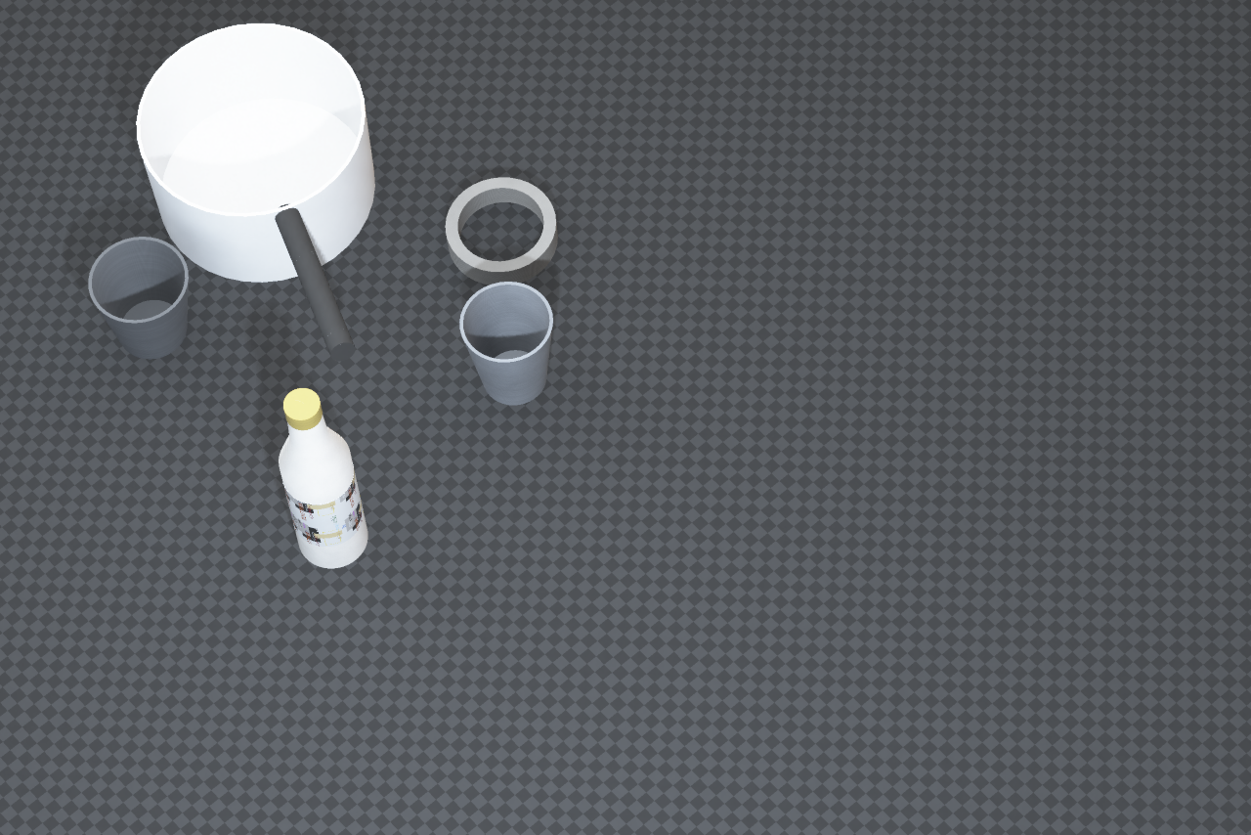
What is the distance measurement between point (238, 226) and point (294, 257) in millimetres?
75

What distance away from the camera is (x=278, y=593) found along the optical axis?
152.34 inches

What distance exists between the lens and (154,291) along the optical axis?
157.69 inches

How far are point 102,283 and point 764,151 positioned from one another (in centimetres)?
59.9

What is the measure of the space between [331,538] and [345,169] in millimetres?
334

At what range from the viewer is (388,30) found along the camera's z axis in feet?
13.60

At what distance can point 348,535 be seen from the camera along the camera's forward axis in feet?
12.60

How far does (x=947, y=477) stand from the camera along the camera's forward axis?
12.759ft

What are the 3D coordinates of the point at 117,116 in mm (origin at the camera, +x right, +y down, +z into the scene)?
(-458, -271, 4116)

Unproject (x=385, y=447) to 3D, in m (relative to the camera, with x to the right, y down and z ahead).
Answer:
(-0.207, 0.026, 3.934)

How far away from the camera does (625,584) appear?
3.86 m

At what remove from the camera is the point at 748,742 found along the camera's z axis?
148.71 inches

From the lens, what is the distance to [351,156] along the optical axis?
155.29 inches

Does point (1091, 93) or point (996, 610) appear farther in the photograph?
point (1091, 93)

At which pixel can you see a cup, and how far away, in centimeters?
[508,339], 395.7 centimeters

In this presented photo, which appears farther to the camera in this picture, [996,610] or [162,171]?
[162,171]

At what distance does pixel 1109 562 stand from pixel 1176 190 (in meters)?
0.38
